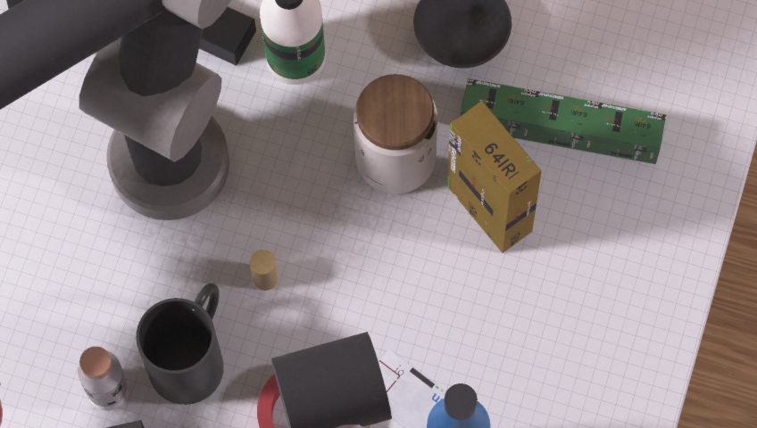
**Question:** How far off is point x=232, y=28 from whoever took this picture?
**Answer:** 2.43m

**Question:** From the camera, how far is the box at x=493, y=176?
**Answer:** 2.23m

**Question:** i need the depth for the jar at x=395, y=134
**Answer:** 2.28m

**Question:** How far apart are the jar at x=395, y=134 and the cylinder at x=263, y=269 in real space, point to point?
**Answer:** 0.19m

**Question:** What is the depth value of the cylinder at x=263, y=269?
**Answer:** 2.32m

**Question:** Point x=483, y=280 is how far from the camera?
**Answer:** 2.37m

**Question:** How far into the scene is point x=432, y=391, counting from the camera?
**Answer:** 2.33m

